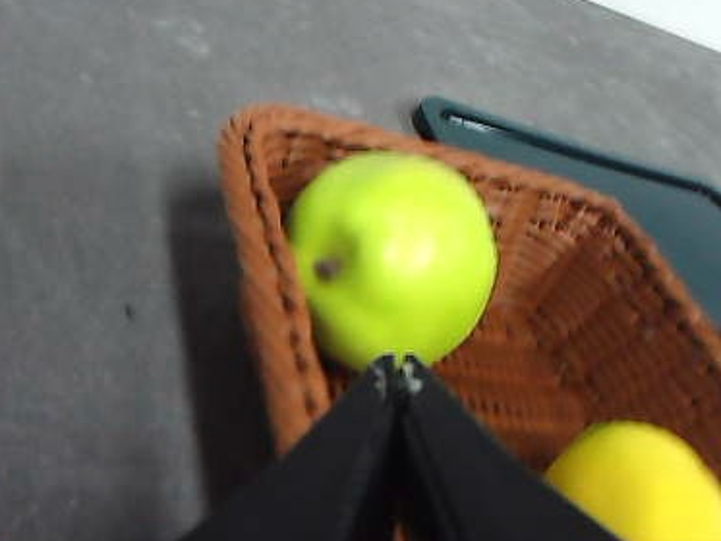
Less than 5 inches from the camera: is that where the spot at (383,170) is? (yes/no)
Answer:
No.
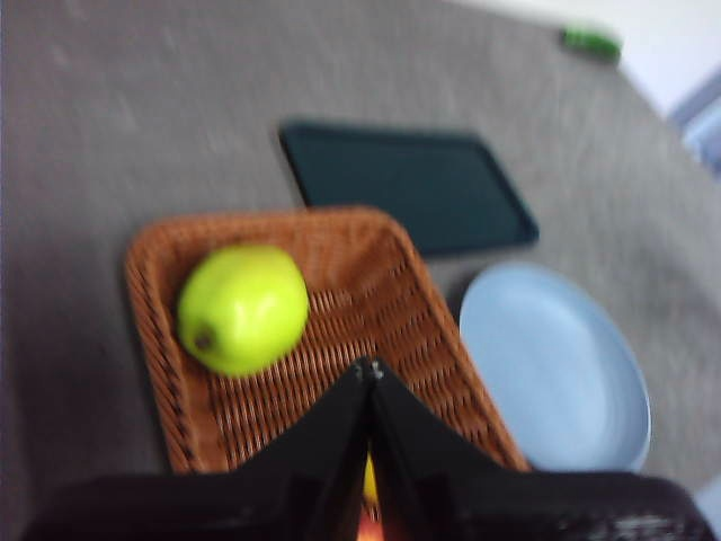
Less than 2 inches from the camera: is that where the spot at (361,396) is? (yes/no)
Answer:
No.
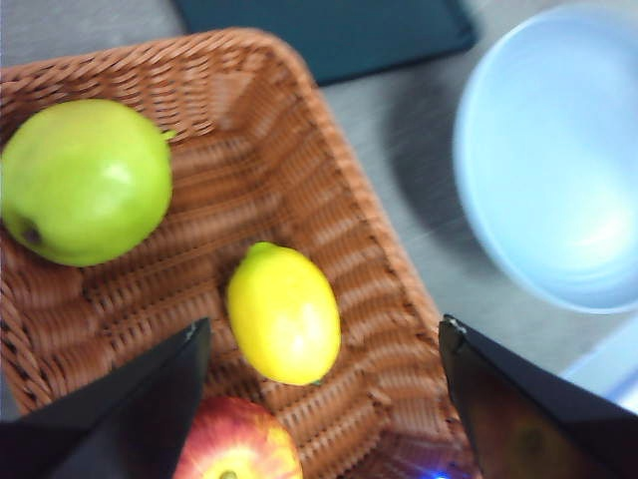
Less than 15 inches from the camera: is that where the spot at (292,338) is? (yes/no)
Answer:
Yes.
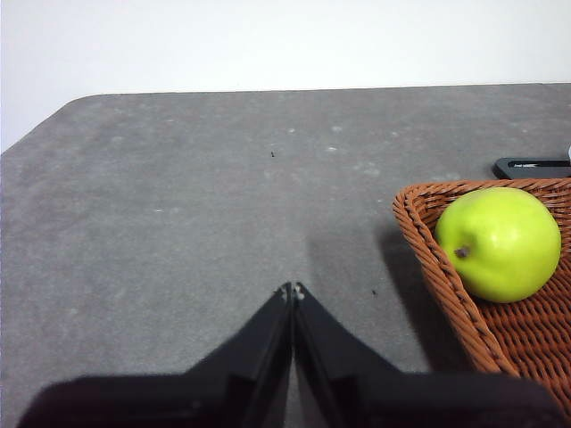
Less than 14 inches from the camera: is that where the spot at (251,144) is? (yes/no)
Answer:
No.
